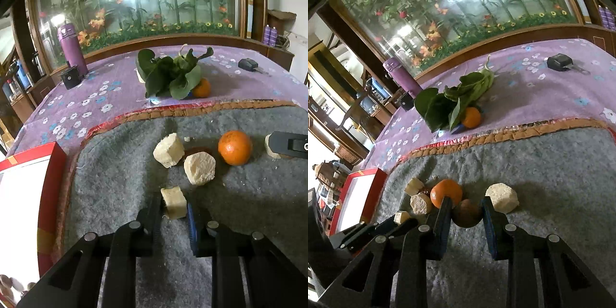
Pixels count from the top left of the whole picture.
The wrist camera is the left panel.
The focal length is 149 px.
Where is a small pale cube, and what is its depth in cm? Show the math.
Position in the image: (172, 201)
Endpoints: (165, 204), (186, 200)
Apparent size = √((186 - 165)² + (204 - 200)²) = 21 px
Physical size ≈ 1.5 cm
Distance = focal length · physical size / apparent size = 149 · 1.5 / 21 = 10.6 cm
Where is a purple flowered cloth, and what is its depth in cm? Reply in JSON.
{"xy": [113, 96], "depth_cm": 25.6}
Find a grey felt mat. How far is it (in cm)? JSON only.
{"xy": [265, 205], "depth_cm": 11.4}
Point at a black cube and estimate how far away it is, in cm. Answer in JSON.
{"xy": [70, 77], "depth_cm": 31.8}
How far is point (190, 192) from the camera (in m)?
0.13
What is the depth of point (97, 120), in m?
0.21
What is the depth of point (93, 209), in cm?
12.1
